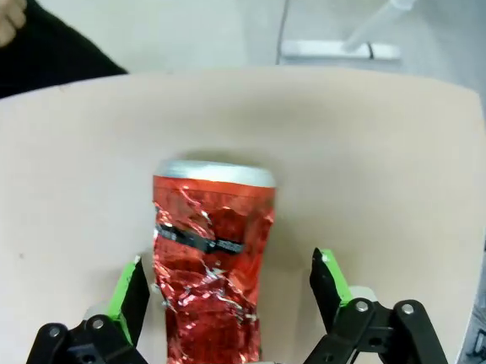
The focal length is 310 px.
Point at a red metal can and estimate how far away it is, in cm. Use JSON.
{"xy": [214, 206], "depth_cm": 11.1}
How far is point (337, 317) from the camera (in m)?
0.10
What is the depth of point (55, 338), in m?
0.09
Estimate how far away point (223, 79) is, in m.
0.15
